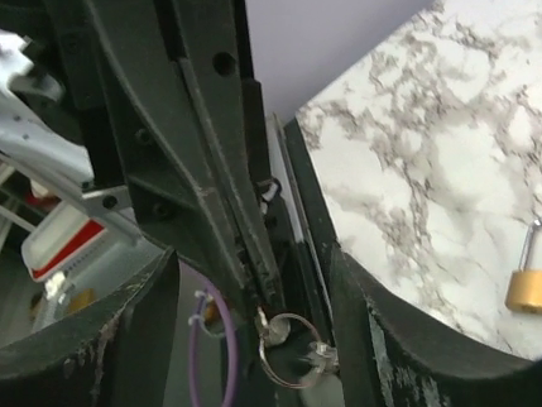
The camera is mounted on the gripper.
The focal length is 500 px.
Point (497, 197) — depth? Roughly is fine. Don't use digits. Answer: Sixteen inches.
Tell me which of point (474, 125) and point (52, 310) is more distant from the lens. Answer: Point (52, 310).
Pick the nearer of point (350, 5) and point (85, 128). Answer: Point (85, 128).
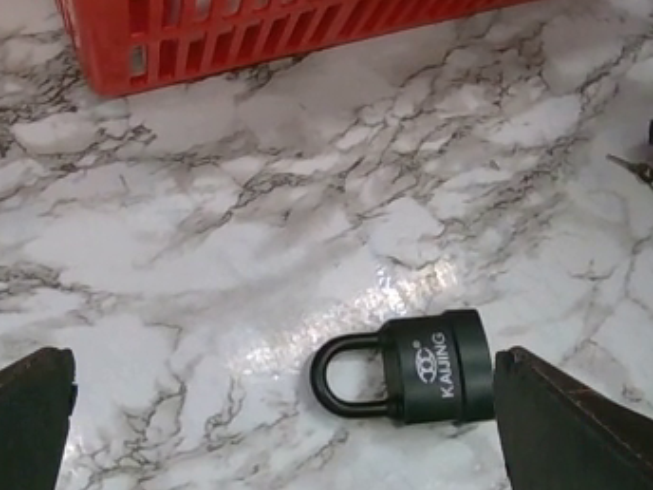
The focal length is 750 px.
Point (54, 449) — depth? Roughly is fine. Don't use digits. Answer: Five inches.
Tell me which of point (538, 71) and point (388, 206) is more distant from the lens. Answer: Point (538, 71).
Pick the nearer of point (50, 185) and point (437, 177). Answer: Point (50, 185).
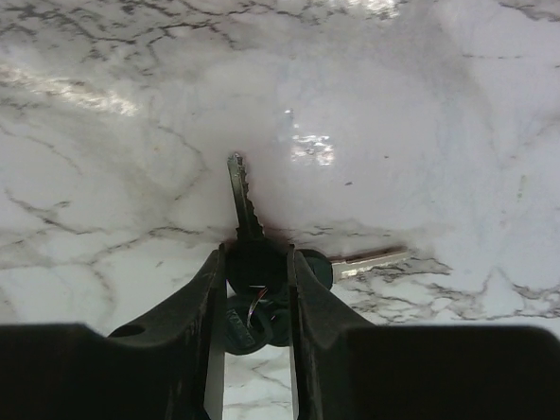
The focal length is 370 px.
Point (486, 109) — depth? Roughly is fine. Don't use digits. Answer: Five inches.
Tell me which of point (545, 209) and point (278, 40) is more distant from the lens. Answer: Point (545, 209).
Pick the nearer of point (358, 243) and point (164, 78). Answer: Point (164, 78).
